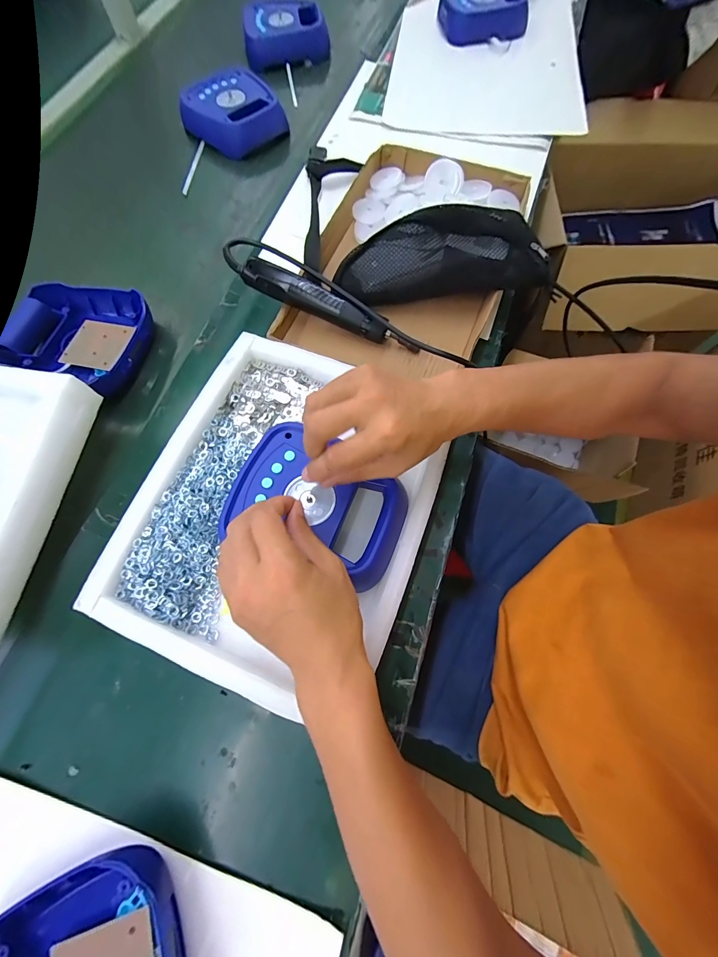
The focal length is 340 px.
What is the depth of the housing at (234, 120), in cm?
62.7
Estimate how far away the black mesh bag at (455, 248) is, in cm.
46.5
